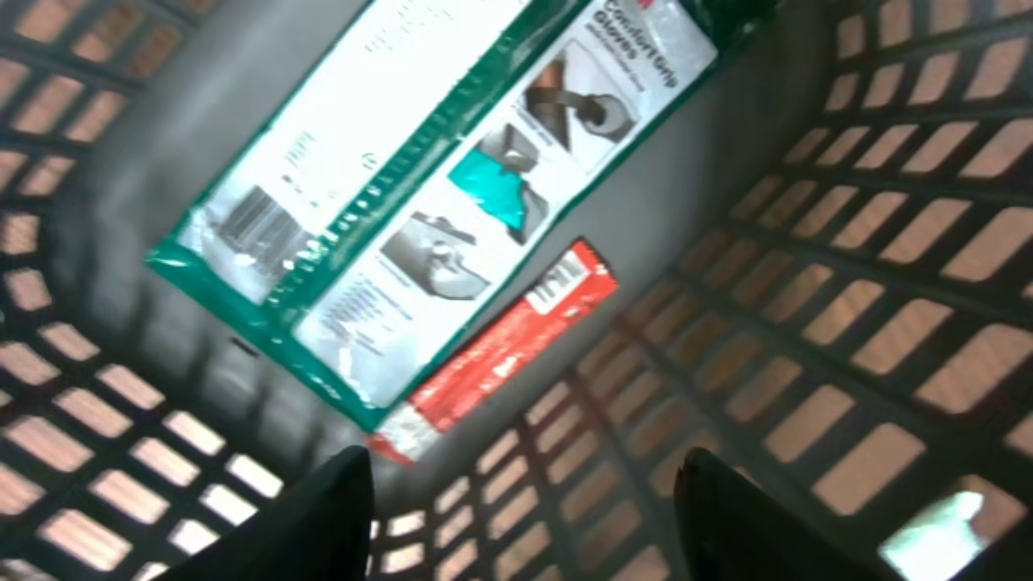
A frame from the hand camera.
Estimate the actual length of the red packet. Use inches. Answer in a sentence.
That's around 6.1 inches.
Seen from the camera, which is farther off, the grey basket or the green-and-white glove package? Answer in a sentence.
My answer is the green-and-white glove package.
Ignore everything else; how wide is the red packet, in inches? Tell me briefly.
The red packet: about 1.1 inches.
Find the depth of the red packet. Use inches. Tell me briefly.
10.8 inches, roughly.
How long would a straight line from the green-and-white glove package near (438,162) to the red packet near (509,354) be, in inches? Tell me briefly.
Best guess: 4.0 inches.
